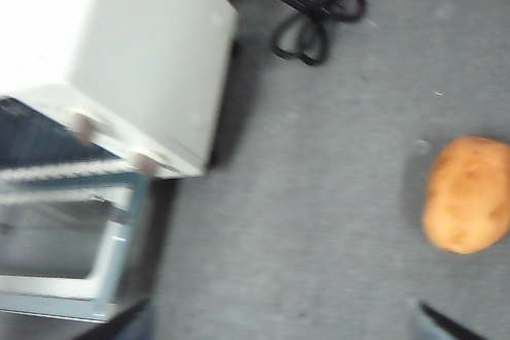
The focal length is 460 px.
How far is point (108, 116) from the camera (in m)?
0.378
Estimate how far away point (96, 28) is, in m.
0.357
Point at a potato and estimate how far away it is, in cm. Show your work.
Pixel: (472, 193)
Edges: (464, 253), (481, 137)
Apparent size = √((481 − 464)² + (253 − 137)²) = 117 px
Physical size ≈ 8.9 cm
Depth = focal length × physical size ÷ apparent size = 460 × 8.9 ÷ 117 = 35.0 cm
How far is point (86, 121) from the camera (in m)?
0.380
